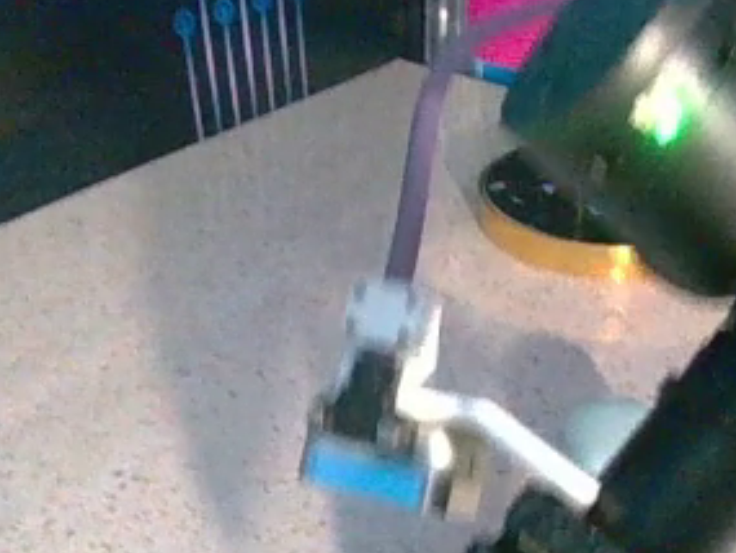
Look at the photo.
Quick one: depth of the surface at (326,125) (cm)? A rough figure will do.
78 cm
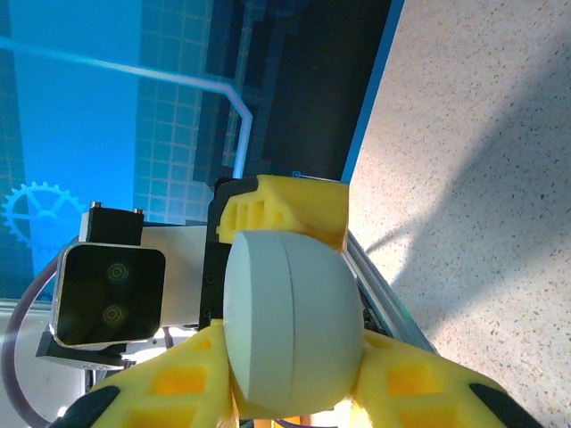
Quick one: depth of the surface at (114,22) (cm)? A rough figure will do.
56 cm
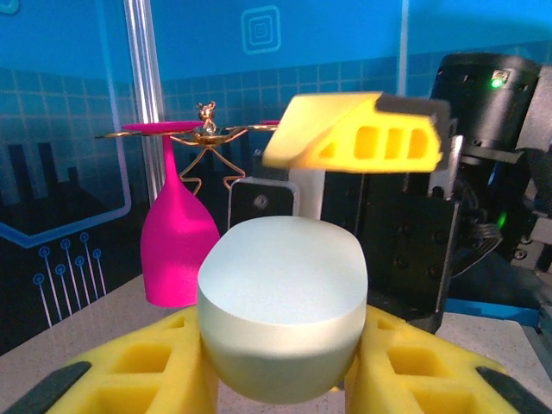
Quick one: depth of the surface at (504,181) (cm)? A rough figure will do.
22 cm
